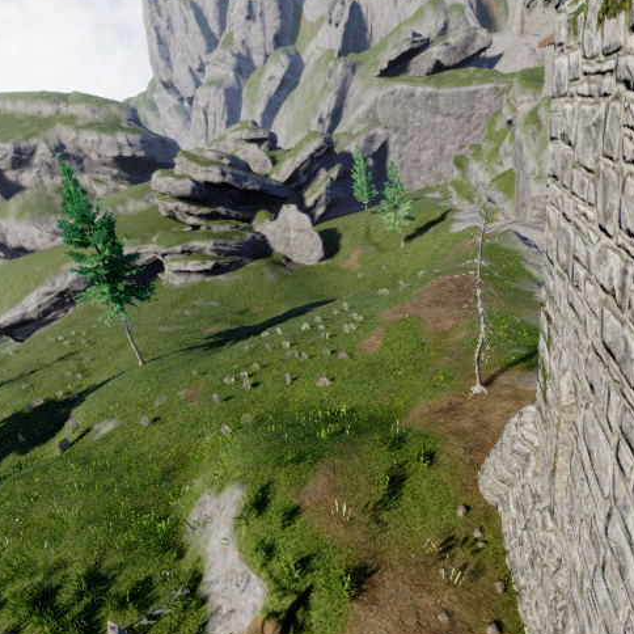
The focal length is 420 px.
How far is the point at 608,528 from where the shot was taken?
17.1ft

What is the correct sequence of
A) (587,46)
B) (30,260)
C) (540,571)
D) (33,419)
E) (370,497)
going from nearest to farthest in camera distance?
(587,46) < (540,571) < (370,497) < (33,419) < (30,260)

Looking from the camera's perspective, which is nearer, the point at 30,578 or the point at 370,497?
the point at 370,497

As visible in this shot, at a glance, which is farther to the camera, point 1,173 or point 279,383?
point 1,173

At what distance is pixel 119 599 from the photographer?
42.9 ft

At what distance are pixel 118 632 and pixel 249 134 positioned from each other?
72703 millimetres

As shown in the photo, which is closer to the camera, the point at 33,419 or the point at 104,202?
the point at 33,419

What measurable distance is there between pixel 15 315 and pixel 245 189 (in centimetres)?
3507

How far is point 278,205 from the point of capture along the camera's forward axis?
69176 mm

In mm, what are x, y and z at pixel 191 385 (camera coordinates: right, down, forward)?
(-8058, 4435, 26420)

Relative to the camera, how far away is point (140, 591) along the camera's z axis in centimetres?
1322

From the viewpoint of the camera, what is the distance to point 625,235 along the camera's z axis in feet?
14.6

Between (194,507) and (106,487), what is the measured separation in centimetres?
548

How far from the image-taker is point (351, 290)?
51.5 m

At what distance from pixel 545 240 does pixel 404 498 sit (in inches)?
335

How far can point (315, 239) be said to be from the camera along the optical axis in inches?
2388

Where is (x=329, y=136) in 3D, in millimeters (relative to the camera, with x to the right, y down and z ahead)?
(1806, -28241, 67692)

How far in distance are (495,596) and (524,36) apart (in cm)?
9495

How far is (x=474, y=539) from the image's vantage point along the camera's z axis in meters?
11.2

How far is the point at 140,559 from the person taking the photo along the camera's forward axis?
14.3 m

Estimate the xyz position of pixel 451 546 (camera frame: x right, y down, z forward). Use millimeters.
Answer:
(3617, 6238, 11159)

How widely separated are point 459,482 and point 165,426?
52.5 ft

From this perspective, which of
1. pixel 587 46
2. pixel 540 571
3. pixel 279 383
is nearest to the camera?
pixel 587 46
